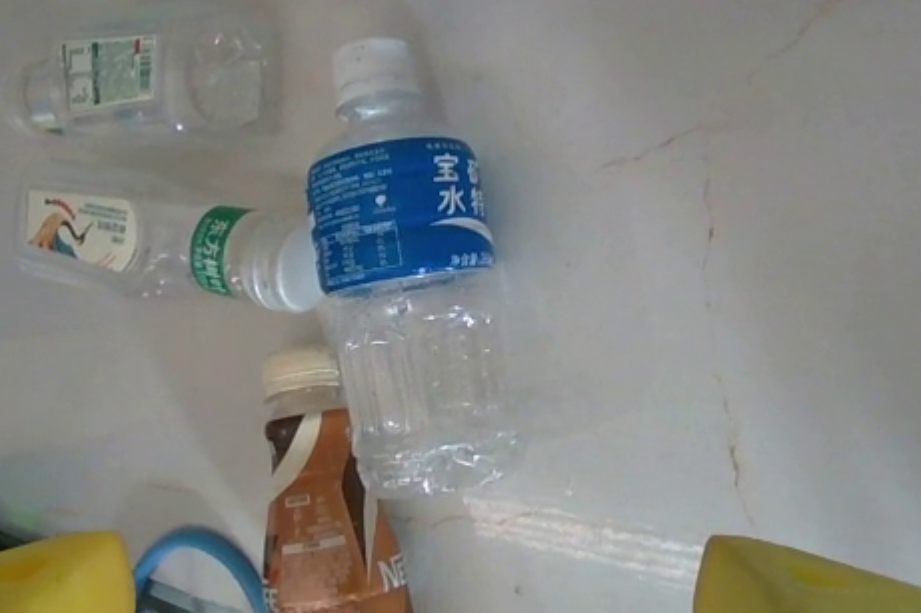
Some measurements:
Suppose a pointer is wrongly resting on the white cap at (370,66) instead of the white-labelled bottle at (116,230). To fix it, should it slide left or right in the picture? Left
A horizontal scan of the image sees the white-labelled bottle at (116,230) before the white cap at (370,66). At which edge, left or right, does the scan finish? Right
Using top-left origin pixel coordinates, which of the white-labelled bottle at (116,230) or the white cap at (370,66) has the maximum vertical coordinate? The white-labelled bottle
